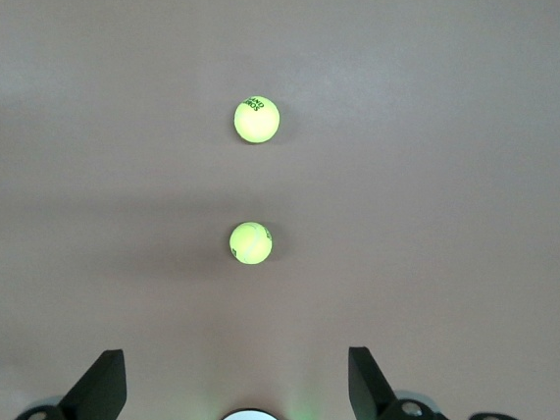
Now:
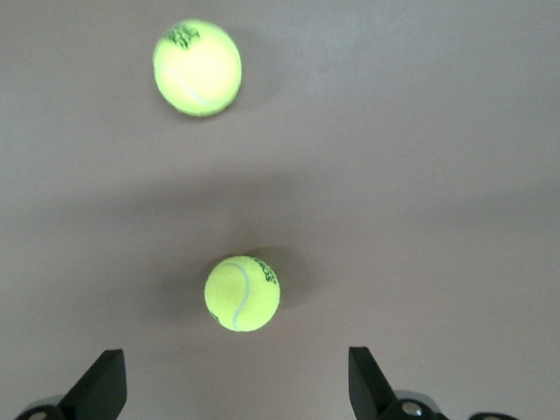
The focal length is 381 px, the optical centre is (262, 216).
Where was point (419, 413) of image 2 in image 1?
on the gripper
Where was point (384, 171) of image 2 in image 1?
[341, 192]
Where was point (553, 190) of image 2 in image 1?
[428, 221]
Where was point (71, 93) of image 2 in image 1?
[182, 114]
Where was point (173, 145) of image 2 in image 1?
[231, 154]
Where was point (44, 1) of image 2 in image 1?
[182, 65]
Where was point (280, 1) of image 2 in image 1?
[305, 93]
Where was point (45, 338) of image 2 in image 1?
[124, 249]
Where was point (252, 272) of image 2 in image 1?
[260, 230]
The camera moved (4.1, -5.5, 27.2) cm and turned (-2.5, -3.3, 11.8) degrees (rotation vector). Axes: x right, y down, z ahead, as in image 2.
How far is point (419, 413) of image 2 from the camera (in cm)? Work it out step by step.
In image 1: it moves with the camera, so can't triangulate
Estimated depth ≈ 10.1 cm
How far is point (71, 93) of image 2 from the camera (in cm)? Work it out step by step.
In image 1: (182, 114)
Lens distortion: small
With the camera's turn undone = (182, 114) rotated by (2.5, 3.3, -11.8) degrees = (183, 114)
Parallax in x = 183 - 71 = 112 px
Pixels from centre = 183 - 262 = -79 px
Depth = (focal length * move right - pixels from centre * move ahead) / parallax = (381 * 4.1 - (-79) * 27.2) / 112 = (1562.1 - (-2148.8)) / 112 = 3710.9 / 112 = 33.1 cm
